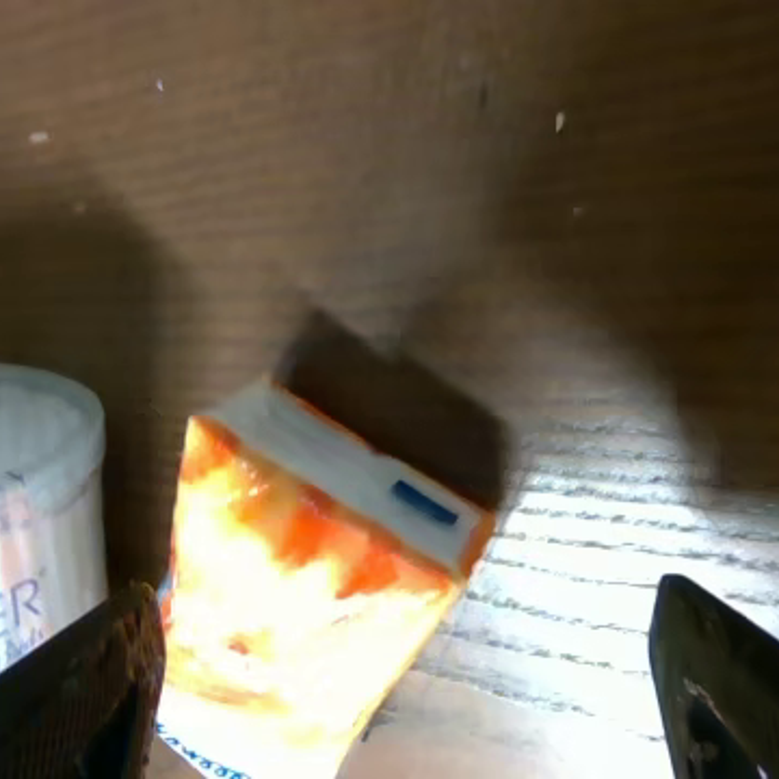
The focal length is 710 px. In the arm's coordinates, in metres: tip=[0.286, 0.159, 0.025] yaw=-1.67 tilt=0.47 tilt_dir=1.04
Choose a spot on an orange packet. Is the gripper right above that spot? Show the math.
Orange packet: at (325, 544)
Spot straight below the gripper: (428, 598)
Offset right in the picture: about -0.016 m
Offset up in the picture: about 0.006 m
Picture right, in the arm's axes = (cos(yaw), sin(yaw)) = (cos(-1.67), sin(-1.67)) = (-0.099, -0.995)
Picture up, in the arm's axes = (-sin(yaw), cos(yaw)) = (0.995, -0.099)
Move = offset right * picture right + offset up * picture up = -0.016 * (-0.099, -0.995) + 0.006 * (0.995, -0.099) = (0.008, 0.015) m
Target = tip + move = (0.286, 0.159) + (0.008, 0.015) = (0.294, 0.174) m
Distance to move = sqrt(0.008^2 + 0.015^2) = 0.017 m
Lined up (within 0.02 m)? 0.017 < 0.02, so yes
